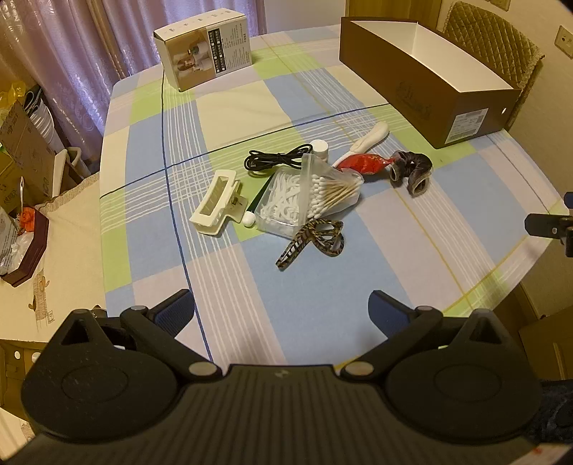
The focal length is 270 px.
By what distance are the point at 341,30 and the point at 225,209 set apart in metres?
0.490

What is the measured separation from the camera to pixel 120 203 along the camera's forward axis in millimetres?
359

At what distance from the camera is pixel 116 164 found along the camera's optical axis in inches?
15.83

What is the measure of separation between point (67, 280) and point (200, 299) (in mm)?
620

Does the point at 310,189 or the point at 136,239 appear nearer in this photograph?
the point at 310,189

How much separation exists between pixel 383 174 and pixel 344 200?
0.100 meters

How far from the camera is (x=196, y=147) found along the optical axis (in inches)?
15.98

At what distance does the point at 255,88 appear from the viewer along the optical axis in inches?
19.08

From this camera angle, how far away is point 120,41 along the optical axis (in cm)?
96.9

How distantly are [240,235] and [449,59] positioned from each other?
63.5cm

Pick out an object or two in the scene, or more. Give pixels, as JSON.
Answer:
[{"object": "black cable", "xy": [276, 159]}]

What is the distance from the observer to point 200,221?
301 mm

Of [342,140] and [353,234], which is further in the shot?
[342,140]

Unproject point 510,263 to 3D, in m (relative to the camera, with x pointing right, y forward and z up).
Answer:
(0.323, 0.272, -0.051)

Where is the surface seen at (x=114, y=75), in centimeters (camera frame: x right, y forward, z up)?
(-94.0, 109.8, 85.6)

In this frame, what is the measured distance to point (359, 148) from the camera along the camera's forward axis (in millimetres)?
369

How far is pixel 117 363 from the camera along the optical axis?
5.4 centimetres

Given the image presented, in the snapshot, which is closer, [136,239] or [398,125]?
[136,239]
